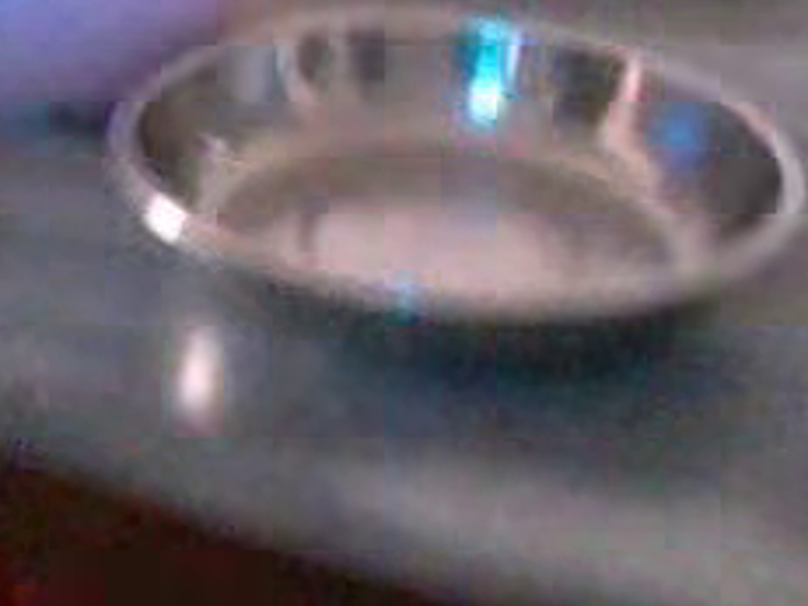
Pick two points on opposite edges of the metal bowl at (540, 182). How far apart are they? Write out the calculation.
Physical size ≈ 15.2 cm
Edges: (112, 126), (803, 217)
Size in the image = √((803 - 112)² + (217 - 126)²) = 697 px
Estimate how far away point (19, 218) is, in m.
0.355
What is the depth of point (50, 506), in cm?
29.2
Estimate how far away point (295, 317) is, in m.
0.318
